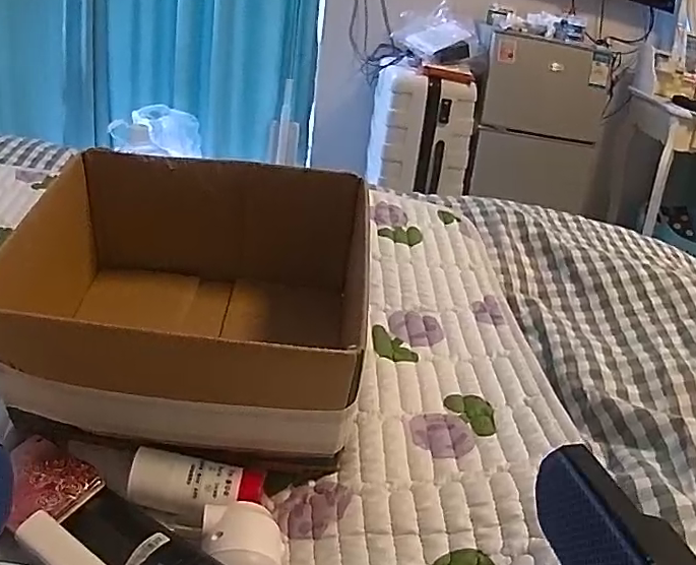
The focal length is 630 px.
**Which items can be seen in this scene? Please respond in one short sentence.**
The scene contains a cardboard box, a floral quilted cover, checked bedding, a white bottle, a suitcase, a refrigerator and blue curtains.

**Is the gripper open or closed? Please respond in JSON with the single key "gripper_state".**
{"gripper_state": "open"}

**Could you estimate how far the spot at <194, 476> is from the camera? (in millimeters)**
About 337 millimeters.

**How far does the pink patterned case at <52, 484> lie from the point of view of this shot? (in millimeters)**
324 millimeters from the camera.

**How much more remote from the camera is the surface at <425, 459> than the surface at <611, 517>? (in millimeters)**
292 millimeters, approximately.

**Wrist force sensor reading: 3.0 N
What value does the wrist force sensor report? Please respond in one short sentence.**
The wrist force sensor reports 3.0 N.

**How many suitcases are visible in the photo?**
One suitcase

**Need depth of the rumpled grey checked duvet at <687, 352> from the camera. (in millimeters)**
It's 450 millimeters away.

